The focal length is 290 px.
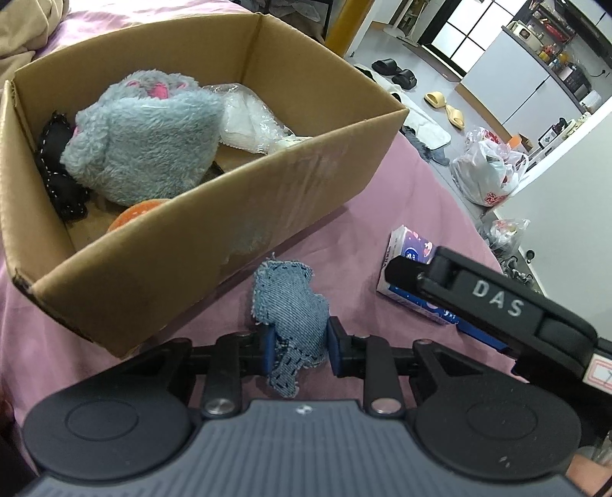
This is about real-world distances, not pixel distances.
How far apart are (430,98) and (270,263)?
1724 mm

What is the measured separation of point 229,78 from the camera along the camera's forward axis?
210 millimetres

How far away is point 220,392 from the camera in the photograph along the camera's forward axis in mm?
65

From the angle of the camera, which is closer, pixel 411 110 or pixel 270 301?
pixel 270 301

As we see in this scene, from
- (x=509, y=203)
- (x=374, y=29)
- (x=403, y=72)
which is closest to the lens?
(x=509, y=203)

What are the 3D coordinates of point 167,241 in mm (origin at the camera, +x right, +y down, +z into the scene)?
(-40, -4, 77)

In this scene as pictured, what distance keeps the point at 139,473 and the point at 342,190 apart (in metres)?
0.163

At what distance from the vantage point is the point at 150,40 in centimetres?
12.7

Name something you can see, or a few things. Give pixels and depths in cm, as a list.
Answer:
- faded blue denim scrap (291,306): 13.0 cm

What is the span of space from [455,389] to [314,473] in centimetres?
4.3

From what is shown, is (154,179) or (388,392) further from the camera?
(154,179)

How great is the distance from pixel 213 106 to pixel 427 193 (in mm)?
199

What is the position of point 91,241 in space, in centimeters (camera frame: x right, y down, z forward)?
(-12.8, -0.8, 13.8)

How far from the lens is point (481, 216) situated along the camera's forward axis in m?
1.051

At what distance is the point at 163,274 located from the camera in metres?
0.087

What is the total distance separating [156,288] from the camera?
89mm

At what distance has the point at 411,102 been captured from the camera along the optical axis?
126.5cm

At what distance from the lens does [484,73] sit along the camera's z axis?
58.39 inches
